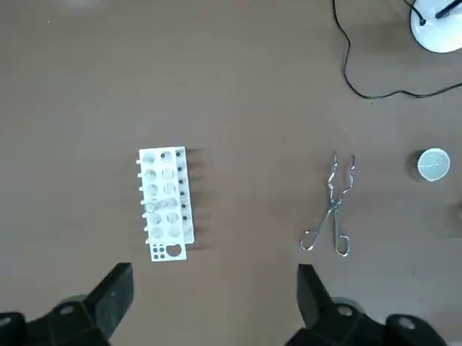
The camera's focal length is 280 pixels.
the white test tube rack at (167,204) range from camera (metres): 0.538
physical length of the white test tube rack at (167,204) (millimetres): 221
